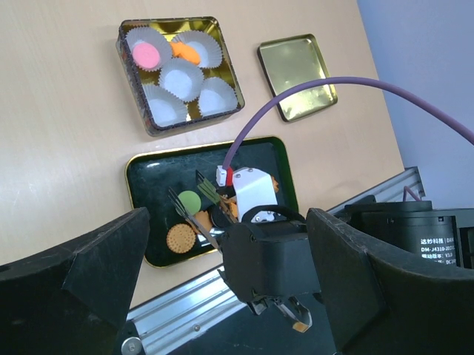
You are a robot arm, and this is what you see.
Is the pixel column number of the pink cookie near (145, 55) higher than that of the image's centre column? No.
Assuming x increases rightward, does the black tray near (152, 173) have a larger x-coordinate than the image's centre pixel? No.
